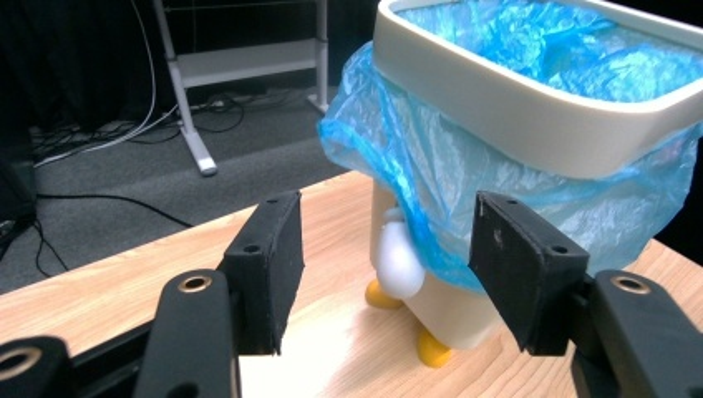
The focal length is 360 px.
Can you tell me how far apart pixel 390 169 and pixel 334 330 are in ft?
0.827

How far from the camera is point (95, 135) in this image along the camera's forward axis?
5.667ft

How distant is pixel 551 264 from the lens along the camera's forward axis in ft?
0.231

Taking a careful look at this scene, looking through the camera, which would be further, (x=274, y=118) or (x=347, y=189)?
(x=274, y=118)

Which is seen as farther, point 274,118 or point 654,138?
point 274,118

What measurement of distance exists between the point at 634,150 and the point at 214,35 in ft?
6.560

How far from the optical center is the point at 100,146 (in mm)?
1675

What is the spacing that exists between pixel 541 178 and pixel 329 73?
2299 mm

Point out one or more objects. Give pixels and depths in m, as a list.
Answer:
- bin (531, 106): 0.152 m

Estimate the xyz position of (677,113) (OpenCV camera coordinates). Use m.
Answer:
(0.144, -0.038, 0.159)

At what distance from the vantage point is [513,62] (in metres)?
0.254

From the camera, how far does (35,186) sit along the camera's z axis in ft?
4.614

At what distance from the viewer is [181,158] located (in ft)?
5.414

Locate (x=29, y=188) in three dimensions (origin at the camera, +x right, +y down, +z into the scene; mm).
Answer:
(-1143, -42, 1262)

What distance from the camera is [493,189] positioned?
172mm

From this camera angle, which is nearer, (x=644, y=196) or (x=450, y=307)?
(x=644, y=196)

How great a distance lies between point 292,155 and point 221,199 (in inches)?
16.69

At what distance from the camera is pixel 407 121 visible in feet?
0.668
